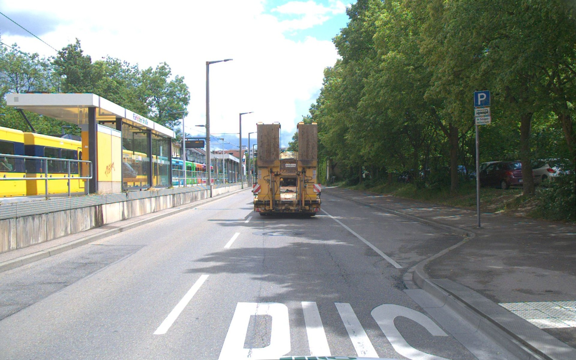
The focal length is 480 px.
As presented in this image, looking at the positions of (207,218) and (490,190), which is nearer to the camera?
(207,218)

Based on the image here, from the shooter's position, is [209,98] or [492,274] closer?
[492,274]

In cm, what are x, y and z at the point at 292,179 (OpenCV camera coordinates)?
(-4, 16, 2951)

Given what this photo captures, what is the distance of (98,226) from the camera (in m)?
13.4

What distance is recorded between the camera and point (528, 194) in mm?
18380

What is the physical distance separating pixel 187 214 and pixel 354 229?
27.3 feet

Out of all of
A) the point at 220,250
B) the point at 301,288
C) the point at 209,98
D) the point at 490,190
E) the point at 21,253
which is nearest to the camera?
the point at 301,288

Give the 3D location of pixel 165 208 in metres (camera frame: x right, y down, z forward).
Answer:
(-5.54, 1.30, 21.03)

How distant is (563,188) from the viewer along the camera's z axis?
1465cm

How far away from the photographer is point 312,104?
67.3 metres

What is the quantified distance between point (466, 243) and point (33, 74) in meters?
60.0

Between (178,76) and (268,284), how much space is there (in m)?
66.3

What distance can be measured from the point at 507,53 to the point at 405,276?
6376mm

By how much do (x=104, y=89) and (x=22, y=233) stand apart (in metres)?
36.8

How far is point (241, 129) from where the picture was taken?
6385cm

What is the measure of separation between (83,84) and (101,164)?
34.2 metres

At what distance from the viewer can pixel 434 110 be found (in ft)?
87.8

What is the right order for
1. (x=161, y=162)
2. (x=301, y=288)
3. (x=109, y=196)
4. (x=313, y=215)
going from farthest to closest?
(x=161, y=162)
(x=313, y=215)
(x=109, y=196)
(x=301, y=288)

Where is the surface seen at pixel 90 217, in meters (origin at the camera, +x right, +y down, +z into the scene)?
(-5.39, 1.03, 12.88)

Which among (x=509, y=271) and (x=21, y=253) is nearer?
(x=509, y=271)

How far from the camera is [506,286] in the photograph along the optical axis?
621 centimetres

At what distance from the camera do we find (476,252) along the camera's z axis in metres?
9.26

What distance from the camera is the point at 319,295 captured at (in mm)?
6487
